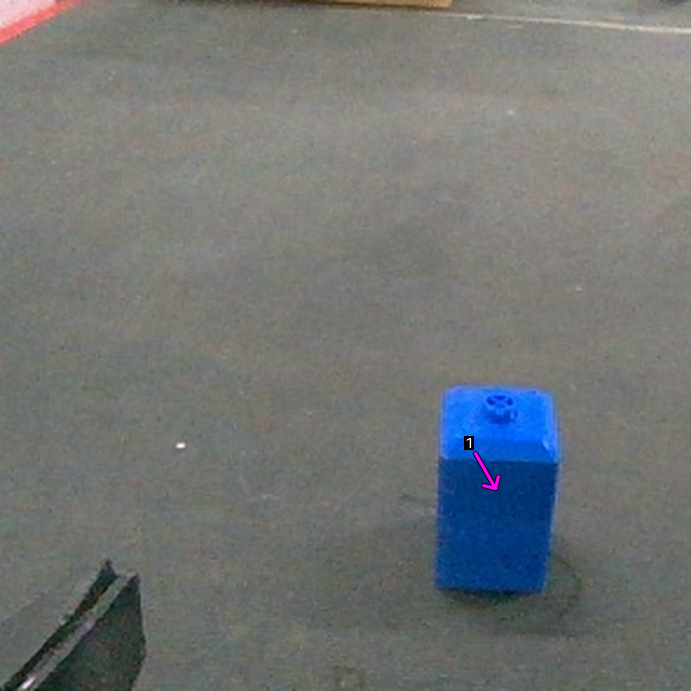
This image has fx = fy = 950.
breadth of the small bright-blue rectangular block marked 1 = 45 mm
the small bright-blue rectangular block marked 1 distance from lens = 356 mm
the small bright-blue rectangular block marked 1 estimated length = 83 mm
